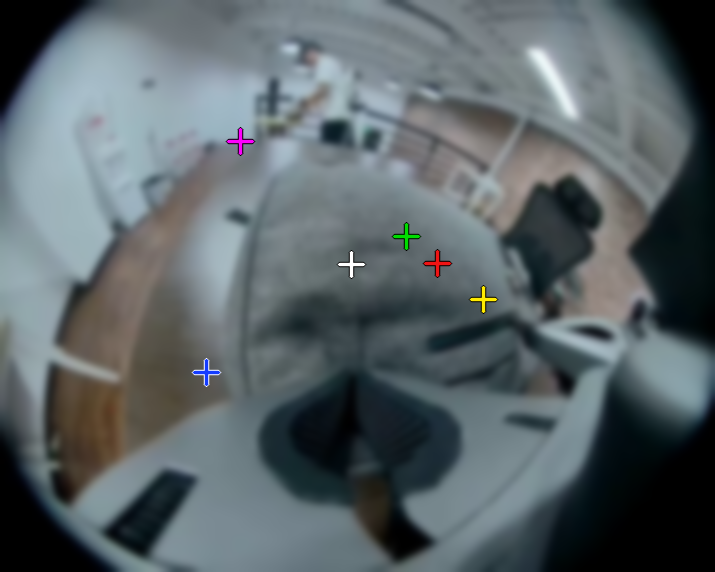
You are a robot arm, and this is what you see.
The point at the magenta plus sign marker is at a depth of 2329mm.
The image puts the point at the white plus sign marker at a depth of 101mm.
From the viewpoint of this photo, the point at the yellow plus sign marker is 110mm away.
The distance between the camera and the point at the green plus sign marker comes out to 115mm.
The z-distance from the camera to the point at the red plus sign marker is 111mm.
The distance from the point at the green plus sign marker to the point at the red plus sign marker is 29mm.
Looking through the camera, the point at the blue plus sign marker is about 122mm away.
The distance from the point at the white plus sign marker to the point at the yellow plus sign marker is 104mm.
